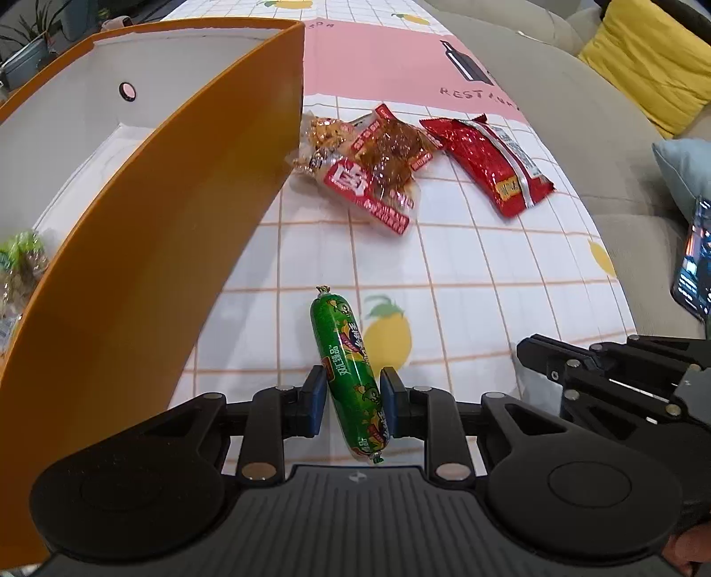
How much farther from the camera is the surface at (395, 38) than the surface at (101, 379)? 12.2 inches
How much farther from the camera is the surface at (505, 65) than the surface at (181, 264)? 11.8 inches
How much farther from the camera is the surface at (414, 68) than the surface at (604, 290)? 4.6 inches
